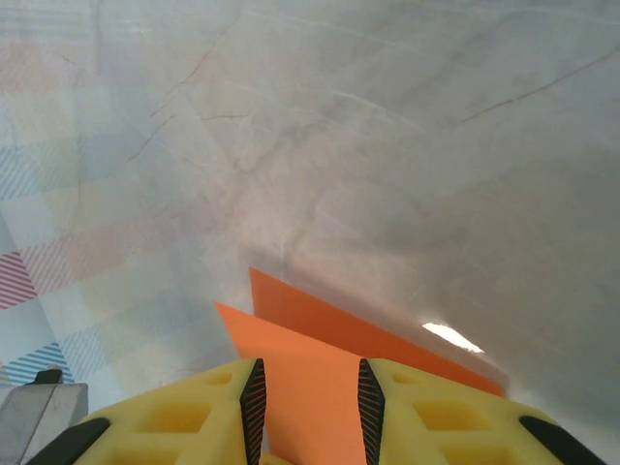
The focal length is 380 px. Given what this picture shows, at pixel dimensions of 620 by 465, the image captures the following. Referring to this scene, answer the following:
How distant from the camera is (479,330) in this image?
9.0 cm

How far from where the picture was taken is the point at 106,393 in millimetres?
472

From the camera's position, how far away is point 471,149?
78 millimetres

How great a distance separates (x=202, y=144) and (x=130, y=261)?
0.136m

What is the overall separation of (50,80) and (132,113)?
109mm

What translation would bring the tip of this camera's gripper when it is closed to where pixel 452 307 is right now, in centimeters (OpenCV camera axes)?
(3.5, -1.7, 0.0)

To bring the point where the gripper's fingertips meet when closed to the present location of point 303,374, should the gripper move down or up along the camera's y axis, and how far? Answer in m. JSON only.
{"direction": "down", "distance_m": 0.019}

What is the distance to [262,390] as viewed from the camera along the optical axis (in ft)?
0.299

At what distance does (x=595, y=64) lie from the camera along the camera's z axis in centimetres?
6.0

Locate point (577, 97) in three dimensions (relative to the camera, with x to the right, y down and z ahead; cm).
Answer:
(4.6, -2.3, 6.3)

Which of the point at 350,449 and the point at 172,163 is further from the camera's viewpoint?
the point at 172,163

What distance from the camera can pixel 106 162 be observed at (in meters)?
0.219

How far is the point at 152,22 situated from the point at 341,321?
0.128 m

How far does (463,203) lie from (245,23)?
0.261 feet

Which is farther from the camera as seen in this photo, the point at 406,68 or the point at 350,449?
the point at 350,449

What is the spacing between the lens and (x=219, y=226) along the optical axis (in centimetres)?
15.5

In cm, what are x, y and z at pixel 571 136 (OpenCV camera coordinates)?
(4.6, -1.7, 6.6)

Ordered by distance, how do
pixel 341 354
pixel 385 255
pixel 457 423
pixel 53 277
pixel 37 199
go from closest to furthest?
pixel 457 423 → pixel 385 255 → pixel 341 354 → pixel 37 199 → pixel 53 277

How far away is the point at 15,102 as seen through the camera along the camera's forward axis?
12.39 inches

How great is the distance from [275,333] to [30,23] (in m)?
0.240

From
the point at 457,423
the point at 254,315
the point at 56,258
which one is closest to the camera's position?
the point at 457,423

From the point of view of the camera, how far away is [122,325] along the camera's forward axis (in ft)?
1.019

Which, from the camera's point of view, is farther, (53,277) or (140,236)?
(53,277)

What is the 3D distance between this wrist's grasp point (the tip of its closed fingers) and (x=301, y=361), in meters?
0.054

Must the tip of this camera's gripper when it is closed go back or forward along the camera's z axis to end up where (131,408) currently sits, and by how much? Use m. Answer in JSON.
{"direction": "back", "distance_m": 0.027}

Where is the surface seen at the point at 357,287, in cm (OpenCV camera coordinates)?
(1.5, 1.6, 11.3)
